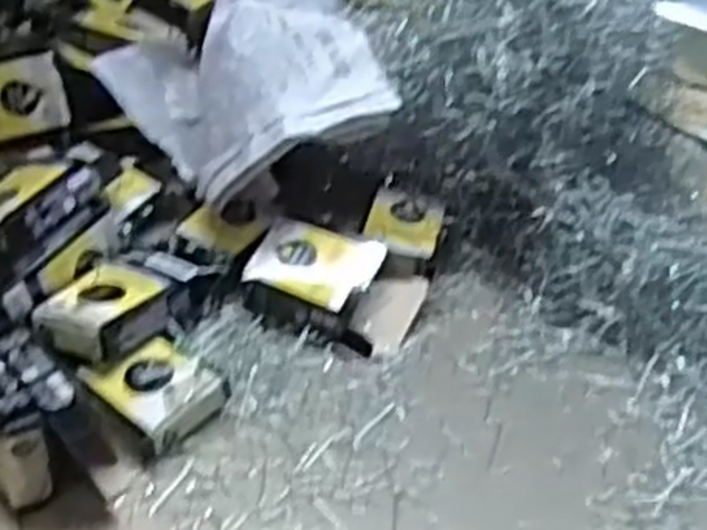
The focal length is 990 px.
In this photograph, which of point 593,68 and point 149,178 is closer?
point 593,68

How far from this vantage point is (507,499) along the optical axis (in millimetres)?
489

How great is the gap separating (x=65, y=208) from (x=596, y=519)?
327mm

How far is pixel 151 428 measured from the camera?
49.1 cm

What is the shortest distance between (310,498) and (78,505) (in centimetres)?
11.2

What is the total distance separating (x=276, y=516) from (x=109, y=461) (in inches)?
3.53

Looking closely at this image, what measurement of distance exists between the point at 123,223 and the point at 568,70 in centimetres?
28.0

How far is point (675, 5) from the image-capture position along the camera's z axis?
31.37 inches

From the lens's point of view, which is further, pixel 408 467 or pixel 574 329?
pixel 574 329

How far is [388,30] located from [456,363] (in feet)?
0.719

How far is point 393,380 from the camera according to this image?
1.801 ft

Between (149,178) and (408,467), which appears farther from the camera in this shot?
(149,178)

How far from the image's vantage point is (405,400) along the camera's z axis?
53.8cm

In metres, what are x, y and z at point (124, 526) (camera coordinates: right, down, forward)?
(-0.109, 0.124, 0.471)

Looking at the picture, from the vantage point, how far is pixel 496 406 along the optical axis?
53.7 cm

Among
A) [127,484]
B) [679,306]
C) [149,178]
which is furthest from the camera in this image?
[149,178]

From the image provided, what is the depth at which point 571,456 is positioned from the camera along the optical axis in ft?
1.677

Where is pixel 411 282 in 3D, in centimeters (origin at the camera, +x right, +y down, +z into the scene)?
(3.4, 1.1, 58.2)

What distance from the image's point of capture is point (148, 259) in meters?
0.577

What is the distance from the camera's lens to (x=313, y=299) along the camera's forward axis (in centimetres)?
56.3

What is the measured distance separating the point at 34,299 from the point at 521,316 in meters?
0.279

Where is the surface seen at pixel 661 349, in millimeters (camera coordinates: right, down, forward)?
(174, 48, 556)

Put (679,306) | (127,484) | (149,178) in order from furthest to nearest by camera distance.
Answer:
(149,178) > (679,306) > (127,484)
